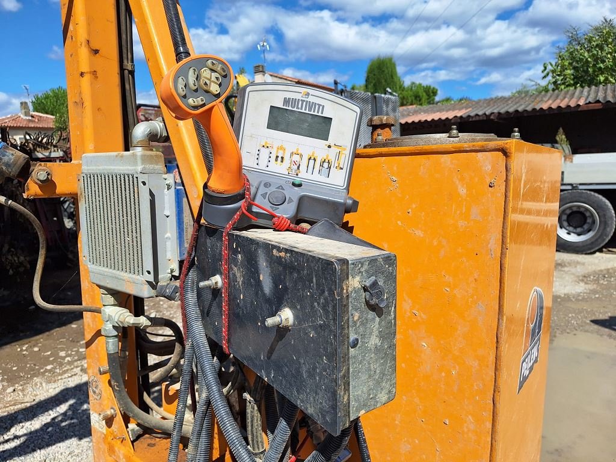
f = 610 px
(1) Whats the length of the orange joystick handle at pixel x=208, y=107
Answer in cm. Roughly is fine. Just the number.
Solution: 18
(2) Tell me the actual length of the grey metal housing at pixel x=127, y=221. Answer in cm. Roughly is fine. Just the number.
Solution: 22
